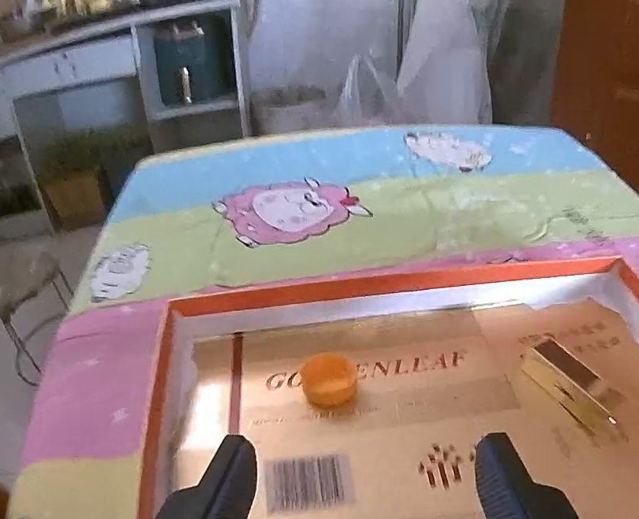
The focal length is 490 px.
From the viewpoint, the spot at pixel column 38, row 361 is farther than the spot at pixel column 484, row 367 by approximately 0.928 metres.
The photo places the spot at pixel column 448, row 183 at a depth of 0.442 metres.
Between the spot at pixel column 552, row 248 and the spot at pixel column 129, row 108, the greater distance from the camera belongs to the spot at pixel column 129, row 108.
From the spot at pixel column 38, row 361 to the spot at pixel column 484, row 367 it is 1.308 metres.
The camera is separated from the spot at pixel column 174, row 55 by 1.504 metres.
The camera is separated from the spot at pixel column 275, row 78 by 1.893 metres.
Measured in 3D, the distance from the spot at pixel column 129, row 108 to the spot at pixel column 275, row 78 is 0.595 metres.
